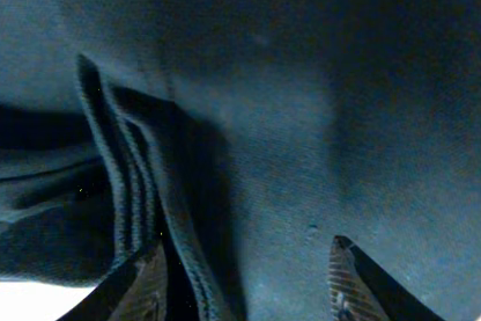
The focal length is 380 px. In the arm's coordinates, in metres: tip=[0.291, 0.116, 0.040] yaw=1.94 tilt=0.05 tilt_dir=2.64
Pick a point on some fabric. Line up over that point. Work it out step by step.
Fabric: at (316, 72)
Where the gripper would land: (241, 192)
Error right in the image ≈ 0.023 m
Error up in the image ≈ 0.040 m
Image right, in the arm's axes = (cos(yaw), sin(yaw)) = (cos(1.94), sin(1.94)) = (-0.361, 0.933)
Image up, in the arm's axes = (-sin(yaw), cos(yaw)) = (-0.933, -0.361)
Move = error right × image right + error up × image up = 0.023 × (-0.361, 0.933) + 0.040 × (-0.933, -0.361) = (-0.046, 0.007) m
New position = tip + move = (0.291, 0.116) + (-0.046, 0.007) = (0.245, 0.123) m
Length of the move = √((-0.046)² + 0.007²) = 0.047 m
Already lined up (within 0.02 m)? 0.047 ≥ 0.02, so no
